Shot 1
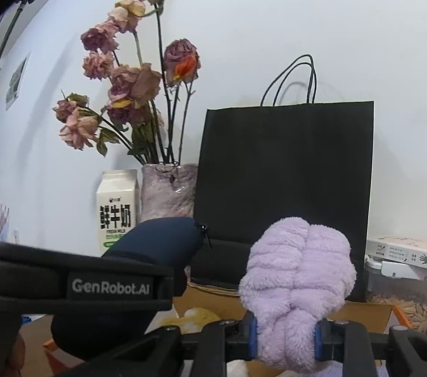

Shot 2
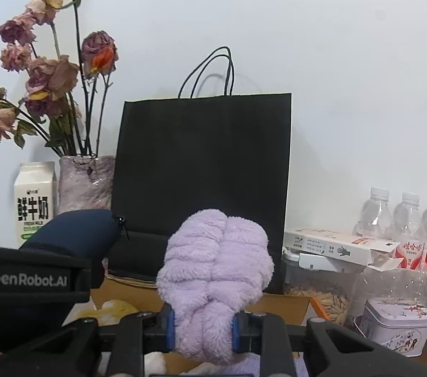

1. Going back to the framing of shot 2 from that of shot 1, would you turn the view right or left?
right
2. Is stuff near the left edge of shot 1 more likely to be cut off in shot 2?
yes
